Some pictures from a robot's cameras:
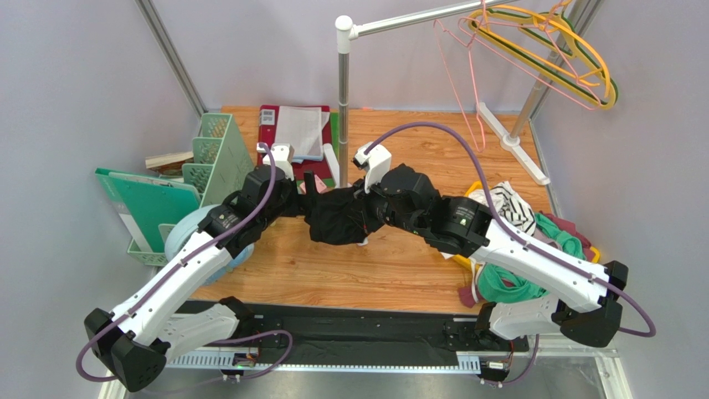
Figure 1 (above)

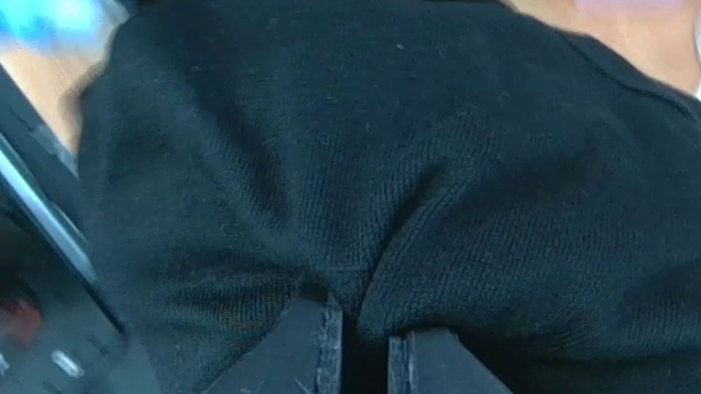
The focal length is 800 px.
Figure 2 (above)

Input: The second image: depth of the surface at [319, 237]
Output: About 11.2 centimeters.
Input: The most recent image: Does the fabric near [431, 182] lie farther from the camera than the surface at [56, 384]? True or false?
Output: False.
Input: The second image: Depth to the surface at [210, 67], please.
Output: About 13.0 centimeters.
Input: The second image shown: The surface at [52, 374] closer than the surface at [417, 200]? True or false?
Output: False.
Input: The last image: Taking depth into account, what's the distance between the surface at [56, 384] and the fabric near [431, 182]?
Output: About 44.4 centimeters.
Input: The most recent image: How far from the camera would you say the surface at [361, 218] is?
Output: About 11.3 centimeters.
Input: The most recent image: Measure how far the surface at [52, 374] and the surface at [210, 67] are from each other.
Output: About 42.5 centimeters.
